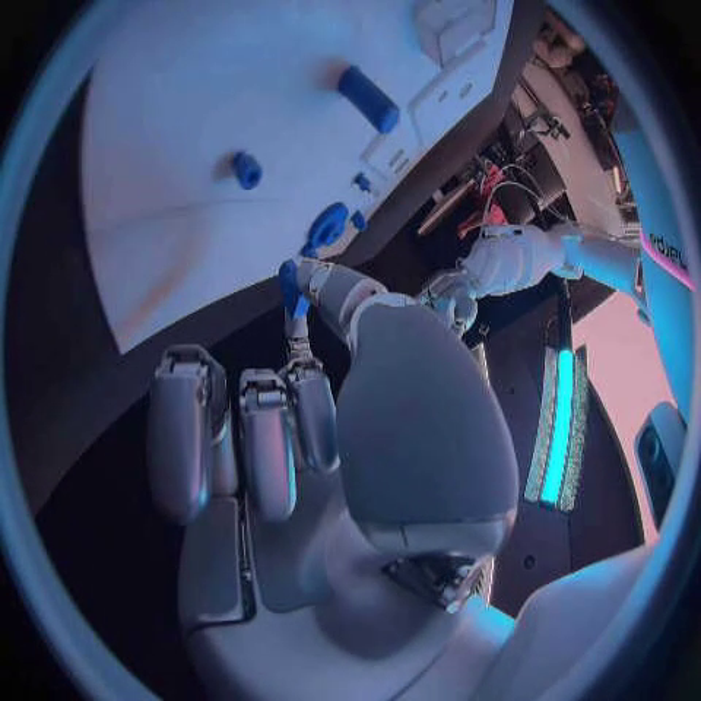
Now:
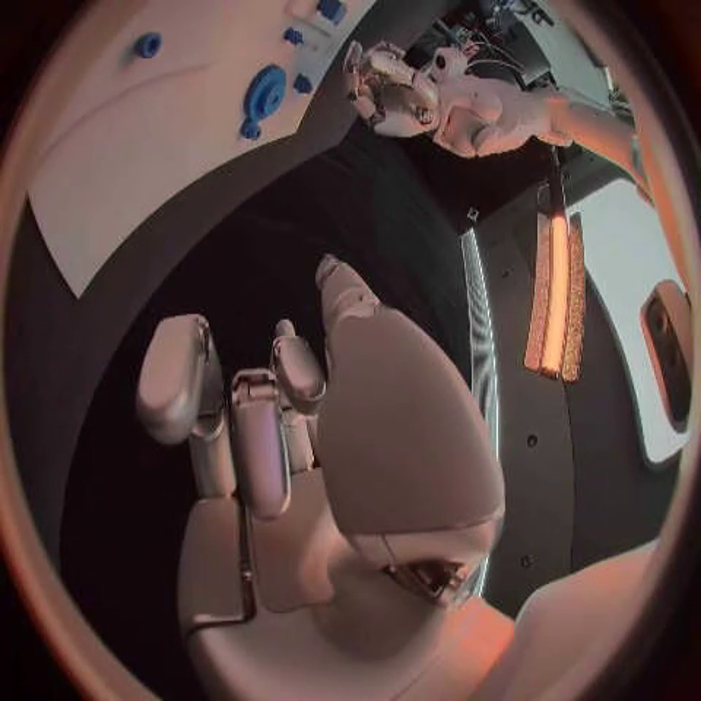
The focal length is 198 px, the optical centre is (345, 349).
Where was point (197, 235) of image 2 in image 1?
[239, 324]
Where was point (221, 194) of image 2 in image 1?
[268, 296]
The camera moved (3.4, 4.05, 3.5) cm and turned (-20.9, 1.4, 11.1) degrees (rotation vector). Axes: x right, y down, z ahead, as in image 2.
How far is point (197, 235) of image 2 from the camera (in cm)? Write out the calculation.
Same point in image 1: (239, 324)
Lens distortion: too large to triangulate
Estimated depth ≈ 24.7 cm
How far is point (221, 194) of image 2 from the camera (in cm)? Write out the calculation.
Same point in image 1: (268, 296)
Lens distortion: too large to triangulate
Estimated depth ≈ 23.6 cm
